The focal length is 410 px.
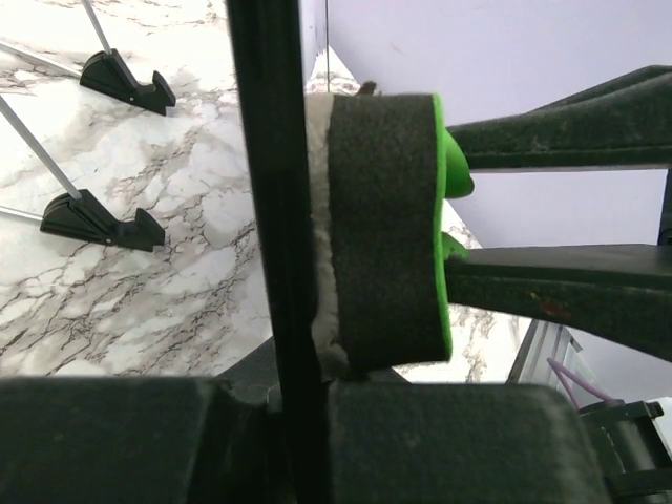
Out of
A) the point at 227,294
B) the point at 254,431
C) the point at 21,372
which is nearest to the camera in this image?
the point at 254,431

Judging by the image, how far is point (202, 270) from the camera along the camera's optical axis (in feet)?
1.069

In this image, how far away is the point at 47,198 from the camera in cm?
27.9

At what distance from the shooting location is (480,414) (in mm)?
33

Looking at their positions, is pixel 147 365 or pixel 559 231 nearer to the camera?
pixel 147 365

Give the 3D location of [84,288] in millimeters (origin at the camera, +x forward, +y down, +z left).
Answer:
(265, 20, 165)

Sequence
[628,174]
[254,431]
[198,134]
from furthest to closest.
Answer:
1. [628,174]
2. [198,134]
3. [254,431]

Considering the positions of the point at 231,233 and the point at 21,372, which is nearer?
the point at 21,372

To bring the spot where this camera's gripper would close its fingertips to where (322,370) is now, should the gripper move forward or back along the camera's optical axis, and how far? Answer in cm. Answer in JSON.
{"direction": "back", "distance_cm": 9.1}

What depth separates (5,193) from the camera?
0.867 ft

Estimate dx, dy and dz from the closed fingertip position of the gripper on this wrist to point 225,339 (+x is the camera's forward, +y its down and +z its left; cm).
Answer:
(15.9, 4.3, 7.9)

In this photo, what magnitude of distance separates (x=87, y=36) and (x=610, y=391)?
850mm

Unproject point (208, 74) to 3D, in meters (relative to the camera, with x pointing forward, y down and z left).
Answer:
(0.450, -0.202, 0.144)

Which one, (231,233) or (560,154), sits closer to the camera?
(560,154)

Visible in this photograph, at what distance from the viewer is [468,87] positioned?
0.615 metres

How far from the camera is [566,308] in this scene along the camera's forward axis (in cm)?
6.2

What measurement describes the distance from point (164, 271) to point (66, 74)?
19.1 centimetres

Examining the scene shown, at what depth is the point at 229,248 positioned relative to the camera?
1.156ft

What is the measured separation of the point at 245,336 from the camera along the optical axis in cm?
32.0

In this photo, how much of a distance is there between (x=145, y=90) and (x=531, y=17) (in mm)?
499

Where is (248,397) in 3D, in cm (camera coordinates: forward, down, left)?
(4.0, 1.4, 0.9)

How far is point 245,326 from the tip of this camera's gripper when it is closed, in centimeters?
19.1

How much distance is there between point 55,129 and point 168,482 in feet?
1.186

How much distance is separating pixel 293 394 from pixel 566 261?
50 mm

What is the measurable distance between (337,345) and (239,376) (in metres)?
0.032

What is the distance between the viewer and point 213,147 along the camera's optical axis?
0.400m

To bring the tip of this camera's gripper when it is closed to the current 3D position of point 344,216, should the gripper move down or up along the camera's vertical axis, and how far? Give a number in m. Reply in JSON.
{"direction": "up", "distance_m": 0.024}
